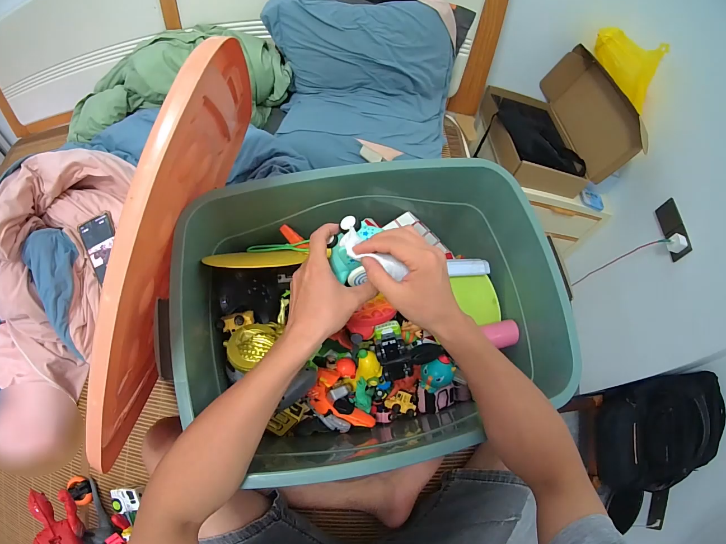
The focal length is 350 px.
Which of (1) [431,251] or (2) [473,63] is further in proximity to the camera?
(2) [473,63]

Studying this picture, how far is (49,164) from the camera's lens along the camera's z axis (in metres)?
0.417

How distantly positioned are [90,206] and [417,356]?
24.74 inches

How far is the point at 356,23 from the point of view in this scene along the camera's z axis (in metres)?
0.605

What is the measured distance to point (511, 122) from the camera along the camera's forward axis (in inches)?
30.78

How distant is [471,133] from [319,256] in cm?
69.9

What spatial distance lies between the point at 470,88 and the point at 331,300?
773 mm

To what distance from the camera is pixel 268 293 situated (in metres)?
0.493

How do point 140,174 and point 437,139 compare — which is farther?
point 437,139

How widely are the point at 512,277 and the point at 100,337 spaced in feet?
1.798

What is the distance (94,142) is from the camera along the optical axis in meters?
0.634

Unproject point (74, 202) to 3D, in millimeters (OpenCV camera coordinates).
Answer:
(-538, -144, 476)

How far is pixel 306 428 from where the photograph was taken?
53.4 centimetres

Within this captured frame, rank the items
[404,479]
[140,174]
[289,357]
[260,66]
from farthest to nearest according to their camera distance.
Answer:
[260,66]
[404,479]
[289,357]
[140,174]

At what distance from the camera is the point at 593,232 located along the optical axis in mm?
847

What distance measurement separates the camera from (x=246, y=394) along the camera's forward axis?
0.949ft

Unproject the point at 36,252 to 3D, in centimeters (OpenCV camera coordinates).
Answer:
(-57.3, -4.7, 40.7)

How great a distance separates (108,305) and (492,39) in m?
0.945

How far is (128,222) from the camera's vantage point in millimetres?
216

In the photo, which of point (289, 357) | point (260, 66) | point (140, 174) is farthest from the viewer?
point (260, 66)

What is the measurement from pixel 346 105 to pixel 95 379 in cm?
70.4

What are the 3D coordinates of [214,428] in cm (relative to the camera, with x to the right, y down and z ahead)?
(-13.0, 14.1, 26.7)
